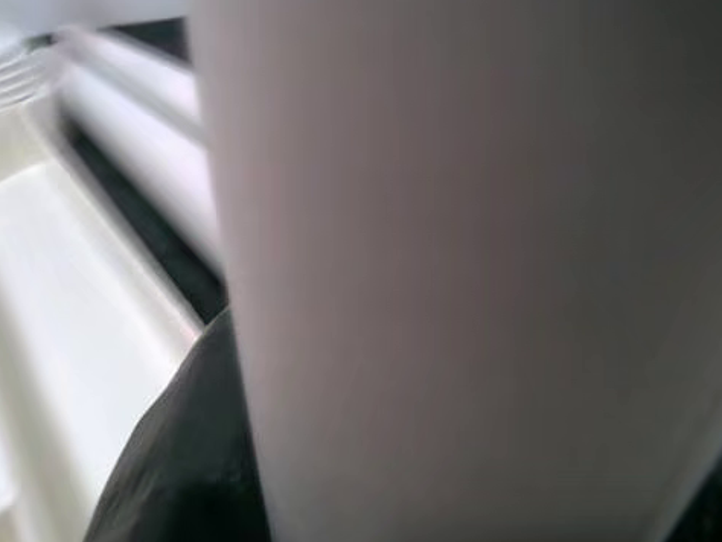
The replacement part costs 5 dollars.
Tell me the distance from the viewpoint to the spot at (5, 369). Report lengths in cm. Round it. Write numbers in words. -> Twenty-two centimetres.
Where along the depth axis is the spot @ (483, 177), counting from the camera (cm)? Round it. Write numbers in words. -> Five centimetres.
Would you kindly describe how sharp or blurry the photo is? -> The photo is quite blurry, with little fine detail visible.
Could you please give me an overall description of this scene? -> A large, blurry, greyish surface fills most of the view from the centre to the right. On the left there is a pale, tray-like surface with a raised edge, along with a whitish bar and a dark rounded shape in front. The objects are too close and indistinct to identify with confidence.
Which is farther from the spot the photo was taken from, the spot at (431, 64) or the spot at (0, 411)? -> The spot at (0, 411).
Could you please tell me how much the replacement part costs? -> 5 dollars
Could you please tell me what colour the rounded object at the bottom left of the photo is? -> It is a very dark grey, close to black.
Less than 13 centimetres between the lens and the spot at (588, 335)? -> Yes.
